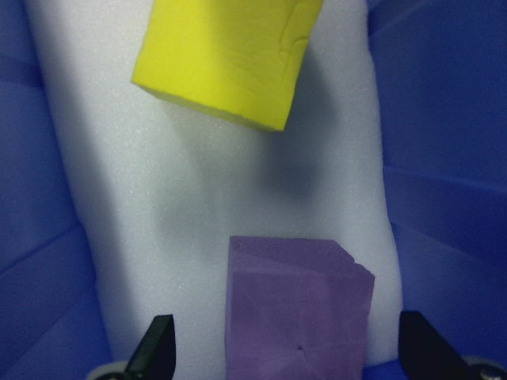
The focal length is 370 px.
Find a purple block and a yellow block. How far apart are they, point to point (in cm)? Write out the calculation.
Purple block: pixel (297, 309), depth ≈ 15.1 cm
Yellow block: pixel (226, 59), depth ≈ 13.3 cm
Offset in the image plane ≈ 10.0 cm
Depth offset = 15.1 - 13.3 = 1.8 cm
Distance = √(offset in the image plane² + depth offset²) = √(10.0² + 1.8²) = 10.2 cm
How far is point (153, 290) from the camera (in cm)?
20.4
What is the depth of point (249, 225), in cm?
20.5
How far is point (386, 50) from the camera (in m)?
0.18
